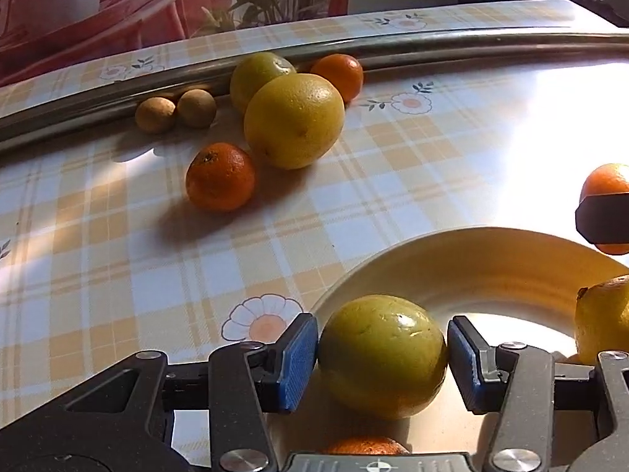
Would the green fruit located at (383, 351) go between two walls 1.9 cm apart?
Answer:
nope
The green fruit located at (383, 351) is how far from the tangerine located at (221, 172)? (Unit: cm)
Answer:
14.1 cm
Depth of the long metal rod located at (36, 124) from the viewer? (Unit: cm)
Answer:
26.1 cm
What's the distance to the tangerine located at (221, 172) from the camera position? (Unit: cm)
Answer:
22.8 cm
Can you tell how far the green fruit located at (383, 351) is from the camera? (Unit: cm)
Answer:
13.1 cm
